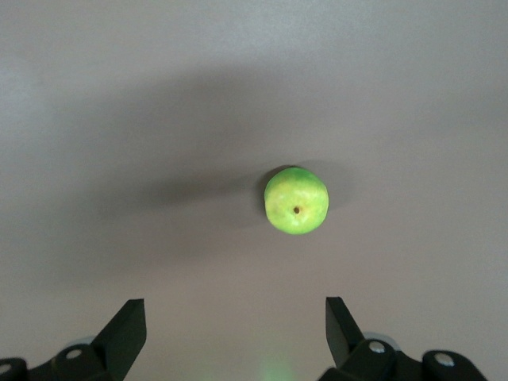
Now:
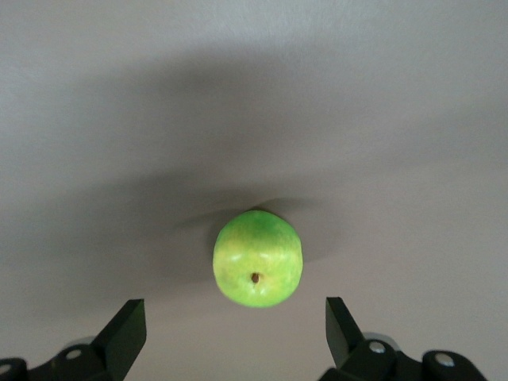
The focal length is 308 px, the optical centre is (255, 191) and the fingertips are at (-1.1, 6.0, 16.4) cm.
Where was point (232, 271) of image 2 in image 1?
[282, 204]
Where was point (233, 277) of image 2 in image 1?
[282, 209]
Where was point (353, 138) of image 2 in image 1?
[363, 118]
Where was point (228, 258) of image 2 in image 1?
[279, 195]
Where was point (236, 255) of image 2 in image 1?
[285, 193]
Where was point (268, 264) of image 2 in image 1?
[307, 198]
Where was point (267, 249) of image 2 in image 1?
[306, 188]
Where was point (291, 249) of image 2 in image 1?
[322, 189]
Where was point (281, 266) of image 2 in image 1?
[315, 200]
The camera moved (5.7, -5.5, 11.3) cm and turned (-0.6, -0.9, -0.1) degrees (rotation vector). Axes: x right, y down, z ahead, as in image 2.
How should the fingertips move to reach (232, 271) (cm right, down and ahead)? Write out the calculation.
In image 1: (282, 204)
Lens distortion: small
With the camera's turn undone = (282, 204) rotated by (0.6, 0.9, 0.1) degrees = (287, 201)
Parallax in y = 201 - 271 = -70 px
Pixels from centre = 201 - 191 = 10 px
Depth = (focal length * move down - pixels from centre * move ahead) / parallax = (308 * (-5.5) - 10 * 11.3) / (-70) = (-1694 - 113) / (-70) = -1807 / (-70) = 25.8 cm
Right of the camera = (x - centre x) * depth / focal length = (232 - 255) * 25.8 / 308 = -1.9 cm
Down from the camera = (y - centre y) * depth / focal length = (271 - 191) * 25.8 / 308 = 6.7 cm
Offset = (right, down, depth) - fingertips = (-1.9, 6.7, 25.8) - (-1.1, 6.0, 16.4) = (-0.8, 0.7, 9.4) cm
Would closing now pinch that exact spot? no
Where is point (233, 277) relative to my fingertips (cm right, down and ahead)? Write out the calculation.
In image 1: (282, 209)
Lens distortion: small
With the camera's turn undone = (282, 209) rotated by (0.6, 0.9, 0.1) degrees = (287, 206)
Parallax in y = 206 - 277 = -71 px
Pixels from centre = 206 - 191 = 15 px
Depth = (focal length * move down - pixels from centre * move ahead) / parallax = (308 * (-5.5) - 15 * 11.3) / (-71) = (-1694 - 169.5) / (-71) = -1863.5 / (-71) = 26.2 cm
Right of the camera = (x - centre x) * depth / focal length = (233 - 255) * 26.2 / 308 = -1.9 cm
Down from the camera = (y - centre y) * depth / focal length = (277 - 191) * 26.2 / 308 = 7.3 cm
Offset = (right, down, depth) - fingertips = (-1.9, 7.3, 26.2) - (-1.1, 6.0, 16.4) = (-0.8, 1.3, 9.8) cm
Would closing now pinch that exact spot? no
